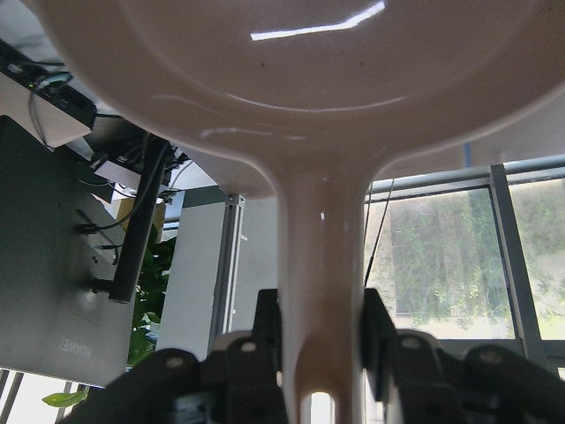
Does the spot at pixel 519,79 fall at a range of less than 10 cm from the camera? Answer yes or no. No
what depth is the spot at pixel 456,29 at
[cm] Around 17.9 cm
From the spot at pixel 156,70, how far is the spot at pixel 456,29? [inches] Around 5.2 in
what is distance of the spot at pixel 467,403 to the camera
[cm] Around 7.7 cm
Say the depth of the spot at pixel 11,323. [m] Around 0.547 m
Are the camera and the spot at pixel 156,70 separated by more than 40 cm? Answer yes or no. No
